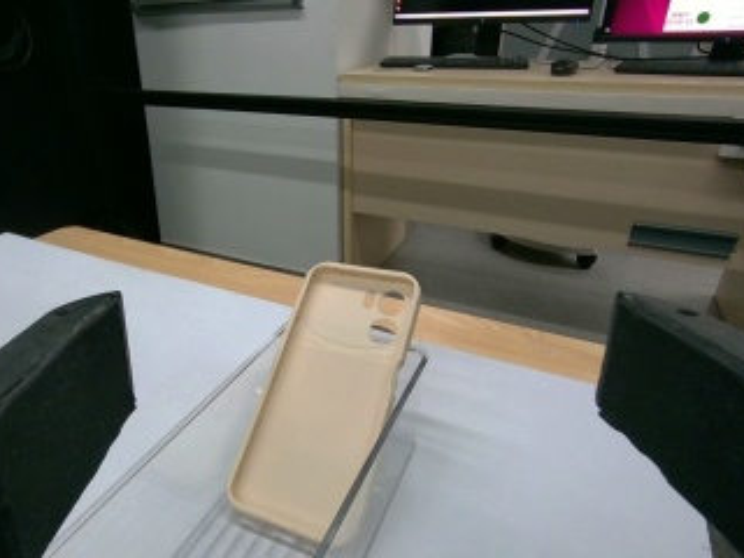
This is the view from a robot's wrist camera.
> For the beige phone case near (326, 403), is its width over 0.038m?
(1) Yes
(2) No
(1) Yes
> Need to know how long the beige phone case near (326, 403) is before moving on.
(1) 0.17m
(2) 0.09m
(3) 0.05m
(1) 0.17m
